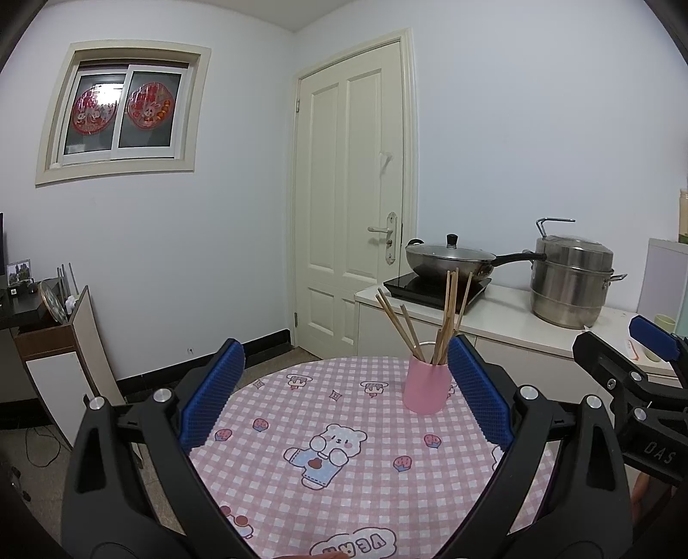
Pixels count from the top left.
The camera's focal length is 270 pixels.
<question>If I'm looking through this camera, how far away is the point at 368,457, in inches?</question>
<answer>12.1 in.</answer>
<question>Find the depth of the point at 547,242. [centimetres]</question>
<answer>59.4 cm.</answer>
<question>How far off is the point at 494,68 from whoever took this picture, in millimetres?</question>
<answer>782 mm.</answer>
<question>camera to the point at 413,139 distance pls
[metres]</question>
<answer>1.121 m.</answer>
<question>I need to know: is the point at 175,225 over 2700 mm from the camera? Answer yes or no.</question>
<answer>No.</answer>
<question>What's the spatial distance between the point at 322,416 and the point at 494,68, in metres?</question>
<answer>1.366 m.</answer>
